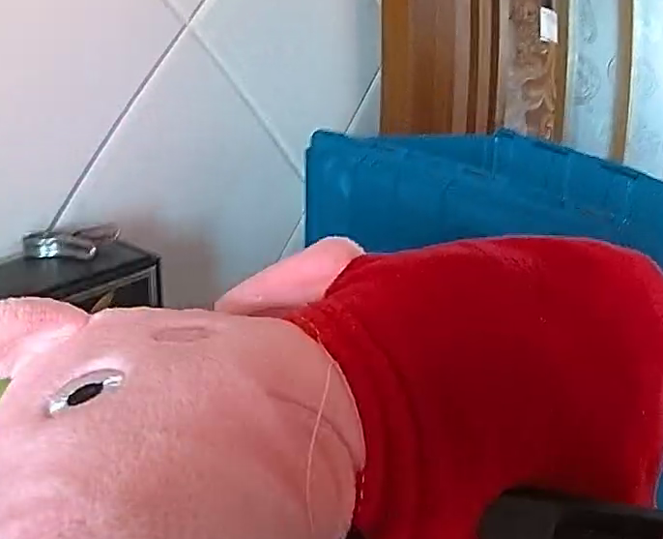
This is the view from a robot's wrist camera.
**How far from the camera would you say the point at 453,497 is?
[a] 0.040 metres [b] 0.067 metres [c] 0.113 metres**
c

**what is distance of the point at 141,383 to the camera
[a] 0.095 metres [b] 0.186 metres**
a

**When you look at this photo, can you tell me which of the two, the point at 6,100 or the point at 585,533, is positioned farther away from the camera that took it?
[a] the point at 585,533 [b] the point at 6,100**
b

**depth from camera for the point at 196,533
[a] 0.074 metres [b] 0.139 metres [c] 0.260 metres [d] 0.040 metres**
a

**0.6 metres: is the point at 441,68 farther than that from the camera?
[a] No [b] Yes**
b

